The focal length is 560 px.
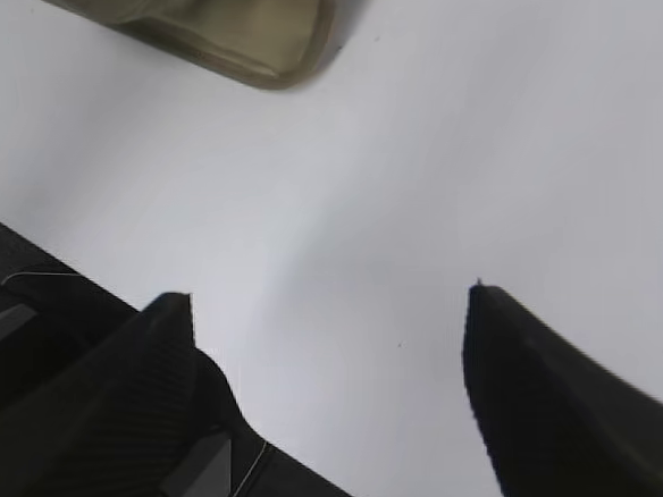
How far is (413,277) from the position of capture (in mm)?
355

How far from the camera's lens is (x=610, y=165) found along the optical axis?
351mm

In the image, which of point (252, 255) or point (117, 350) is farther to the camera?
point (252, 255)

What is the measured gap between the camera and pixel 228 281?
358 millimetres

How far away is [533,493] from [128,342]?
70mm

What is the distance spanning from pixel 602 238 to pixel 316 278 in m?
0.18

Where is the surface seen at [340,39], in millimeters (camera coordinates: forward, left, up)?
(353, -5, 135)

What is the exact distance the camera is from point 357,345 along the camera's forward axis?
35.6 cm

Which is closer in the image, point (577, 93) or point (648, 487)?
point (648, 487)

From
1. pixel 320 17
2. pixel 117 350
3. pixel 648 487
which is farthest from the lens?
pixel 320 17

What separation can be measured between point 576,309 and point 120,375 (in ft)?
1.07

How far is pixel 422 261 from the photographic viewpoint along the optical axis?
35.5 cm

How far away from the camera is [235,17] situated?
297 millimetres

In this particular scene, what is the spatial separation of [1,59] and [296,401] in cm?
29.0

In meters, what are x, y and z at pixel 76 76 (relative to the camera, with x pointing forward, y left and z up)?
(0.358, 0.164, 0.111)

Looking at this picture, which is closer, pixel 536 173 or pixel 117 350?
pixel 117 350

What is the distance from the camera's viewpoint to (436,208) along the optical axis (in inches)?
13.93

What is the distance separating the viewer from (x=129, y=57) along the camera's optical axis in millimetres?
357

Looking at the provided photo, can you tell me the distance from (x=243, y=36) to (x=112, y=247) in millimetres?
157

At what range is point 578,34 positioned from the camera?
0.35 metres

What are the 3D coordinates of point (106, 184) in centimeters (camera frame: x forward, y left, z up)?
(35.9, 14.4, 4.1)

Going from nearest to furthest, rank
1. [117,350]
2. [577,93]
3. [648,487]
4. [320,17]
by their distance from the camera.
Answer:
[648,487], [117,350], [320,17], [577,93]

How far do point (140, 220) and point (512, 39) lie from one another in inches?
10.44
